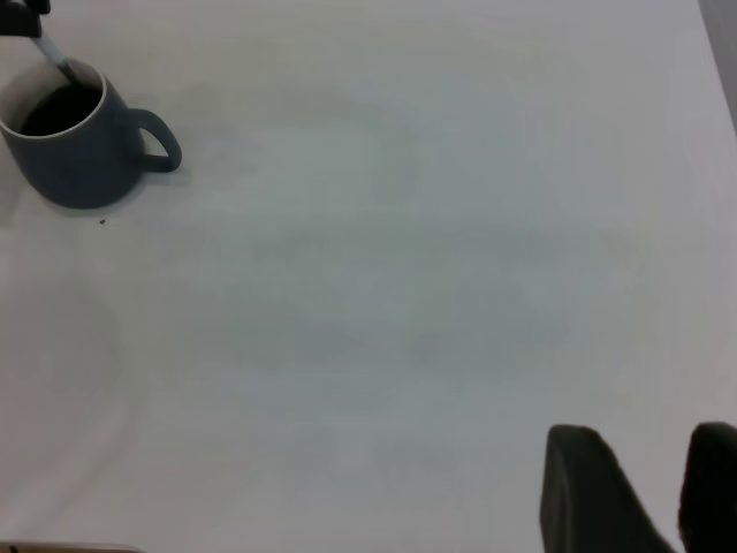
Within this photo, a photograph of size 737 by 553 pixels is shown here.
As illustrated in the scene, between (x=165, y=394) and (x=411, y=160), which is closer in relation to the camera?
(x=165, y=394)

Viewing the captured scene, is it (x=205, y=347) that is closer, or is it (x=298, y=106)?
(x=205, y=347)

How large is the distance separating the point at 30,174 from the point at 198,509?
0.267 metres

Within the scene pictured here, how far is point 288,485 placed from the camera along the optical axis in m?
0.448

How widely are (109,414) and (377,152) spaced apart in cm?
28.6

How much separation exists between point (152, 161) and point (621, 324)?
0.376 m

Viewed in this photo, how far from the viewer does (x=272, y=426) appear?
1.527 feet

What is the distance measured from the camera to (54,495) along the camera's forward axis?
0.441 m

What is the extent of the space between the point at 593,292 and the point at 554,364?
6.7 centimetres

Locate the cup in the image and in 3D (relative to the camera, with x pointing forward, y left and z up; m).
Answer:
[69,151], at (0.483, 0.200, 0.090)

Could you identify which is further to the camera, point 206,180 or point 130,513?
point 206,180

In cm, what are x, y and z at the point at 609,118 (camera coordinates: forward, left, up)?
(59.4, -20.8, 13.8)

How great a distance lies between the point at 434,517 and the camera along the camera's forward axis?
0.440 m

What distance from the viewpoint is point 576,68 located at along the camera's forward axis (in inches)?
24.38

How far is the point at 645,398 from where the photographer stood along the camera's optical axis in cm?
48.0

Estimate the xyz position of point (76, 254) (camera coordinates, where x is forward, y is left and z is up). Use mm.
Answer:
(526, 213, 21)

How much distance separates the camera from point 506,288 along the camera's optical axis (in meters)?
0.518

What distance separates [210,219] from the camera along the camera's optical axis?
0.543 m
